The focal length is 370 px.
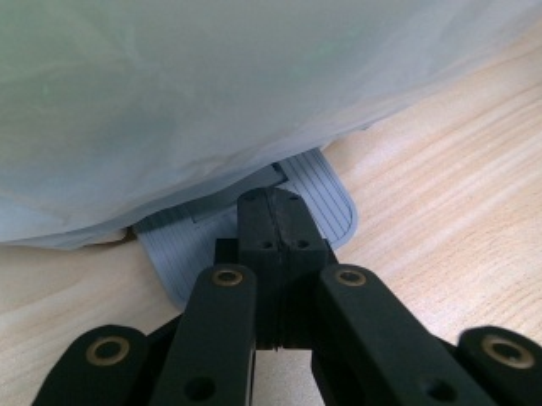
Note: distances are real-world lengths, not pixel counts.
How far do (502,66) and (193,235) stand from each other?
192 millimetres

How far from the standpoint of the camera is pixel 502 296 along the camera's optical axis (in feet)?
0.437

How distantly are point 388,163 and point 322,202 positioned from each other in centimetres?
4.4

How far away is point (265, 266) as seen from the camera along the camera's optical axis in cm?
7.9

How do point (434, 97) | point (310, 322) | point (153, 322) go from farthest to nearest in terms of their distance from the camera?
point (434, 97) → point (153, 322) → point (310, 322)

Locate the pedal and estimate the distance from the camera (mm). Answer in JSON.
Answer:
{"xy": [319, 192], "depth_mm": 133}

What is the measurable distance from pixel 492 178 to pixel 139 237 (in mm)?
143

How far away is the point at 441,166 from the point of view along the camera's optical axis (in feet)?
0.527

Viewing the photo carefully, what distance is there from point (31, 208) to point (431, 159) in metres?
0.149

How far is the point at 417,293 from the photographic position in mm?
129

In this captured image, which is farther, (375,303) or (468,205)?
(468,205)

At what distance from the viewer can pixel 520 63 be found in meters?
0.208

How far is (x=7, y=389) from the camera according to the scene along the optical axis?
0.096 metres

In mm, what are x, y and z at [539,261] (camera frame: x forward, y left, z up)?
(143, -97, -21)

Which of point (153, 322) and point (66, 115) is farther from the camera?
point (153, 322)

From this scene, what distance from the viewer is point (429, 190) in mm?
153

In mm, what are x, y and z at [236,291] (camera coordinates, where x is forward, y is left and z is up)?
(68, 7, -16)

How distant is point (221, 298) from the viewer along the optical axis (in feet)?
0.215
